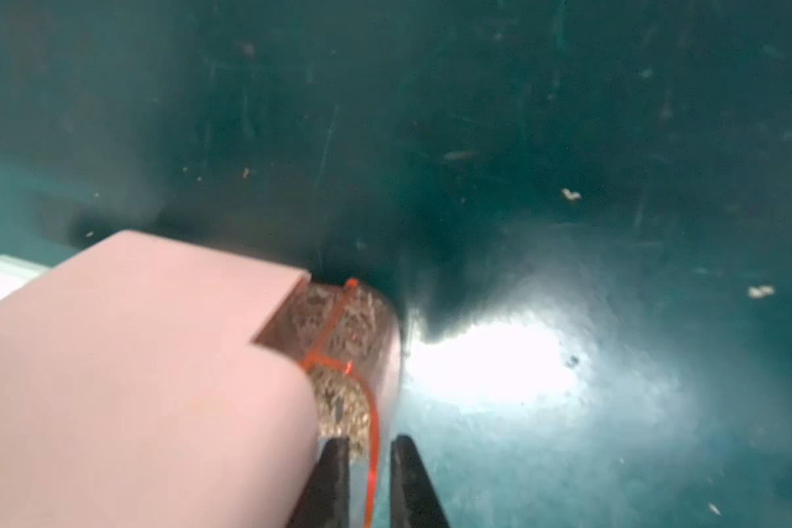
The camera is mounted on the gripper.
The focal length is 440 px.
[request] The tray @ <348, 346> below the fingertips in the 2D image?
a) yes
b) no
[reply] b
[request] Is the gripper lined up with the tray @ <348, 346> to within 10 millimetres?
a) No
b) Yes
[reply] a
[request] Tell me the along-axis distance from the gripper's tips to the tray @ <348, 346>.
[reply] 11 millimetres
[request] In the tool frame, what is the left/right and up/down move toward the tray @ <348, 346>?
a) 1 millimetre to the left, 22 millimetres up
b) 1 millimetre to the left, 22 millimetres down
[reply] a
